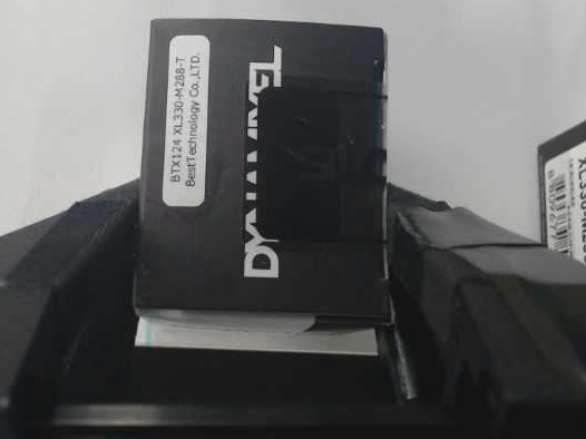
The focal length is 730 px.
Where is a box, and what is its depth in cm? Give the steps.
Position in the image: (264, 182)
Opposite edges: (261, 311), (276, 23)
Size in pixels = √((276 − 261)² + (311 − 23)²) = 288 px
Physical size ≈ 5.3 cm
Depth = focal length × physical size ÷ size in pixels = 730 × 5.3 ÷ 288 = 13.4 cm
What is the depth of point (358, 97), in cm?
13.2
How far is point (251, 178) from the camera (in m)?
0.129
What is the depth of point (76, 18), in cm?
22.1
